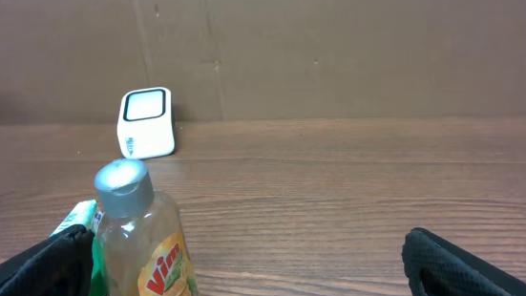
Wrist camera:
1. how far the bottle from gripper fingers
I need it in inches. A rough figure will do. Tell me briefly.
About 5 in.
